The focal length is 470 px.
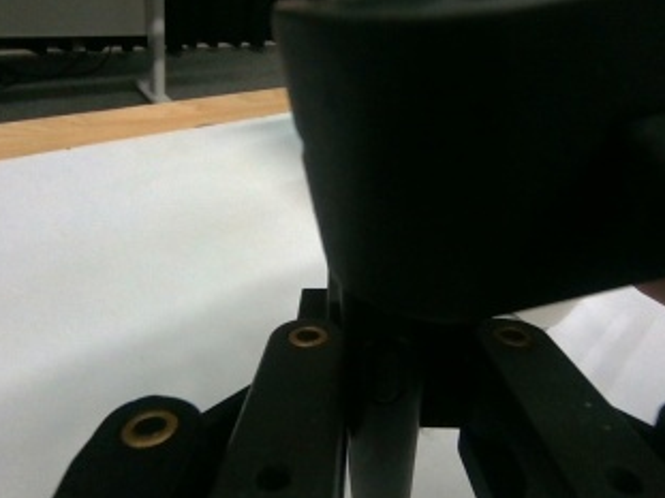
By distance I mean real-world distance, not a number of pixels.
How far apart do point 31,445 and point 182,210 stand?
7.54 inches

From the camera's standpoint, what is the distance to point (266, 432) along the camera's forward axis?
5.7 cm

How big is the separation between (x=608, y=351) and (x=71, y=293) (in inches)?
14.47

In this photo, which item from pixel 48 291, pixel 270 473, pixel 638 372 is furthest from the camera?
pixel 638 372

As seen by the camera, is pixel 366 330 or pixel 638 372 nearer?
pixel 366 330

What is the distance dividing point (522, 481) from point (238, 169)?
0.386 m

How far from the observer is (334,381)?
67mm

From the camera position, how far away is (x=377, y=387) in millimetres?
78

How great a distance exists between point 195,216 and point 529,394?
0.324 m

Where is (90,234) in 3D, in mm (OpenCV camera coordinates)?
(-165, -10, 319)

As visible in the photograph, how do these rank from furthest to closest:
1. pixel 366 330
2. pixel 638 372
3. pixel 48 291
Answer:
pixel 638 372 > pixel 48 291 > pixel 366 330

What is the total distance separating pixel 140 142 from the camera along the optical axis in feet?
1.376

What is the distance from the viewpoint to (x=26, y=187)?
341 mm

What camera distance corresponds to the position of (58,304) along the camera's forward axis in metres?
0.269

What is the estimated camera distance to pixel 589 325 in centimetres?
35.6

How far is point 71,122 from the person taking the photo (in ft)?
1.502

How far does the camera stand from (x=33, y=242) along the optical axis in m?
0.301

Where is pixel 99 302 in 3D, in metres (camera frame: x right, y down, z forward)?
(-0.138, 0.032, 0.276)

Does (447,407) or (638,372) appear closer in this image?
(447,407)

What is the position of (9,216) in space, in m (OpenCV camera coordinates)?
(-0.217, -0.022, 0.314)

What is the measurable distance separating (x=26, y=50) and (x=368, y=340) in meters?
2.289

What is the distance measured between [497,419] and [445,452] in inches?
7.94

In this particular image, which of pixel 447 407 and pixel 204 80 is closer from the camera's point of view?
pixel 447 407
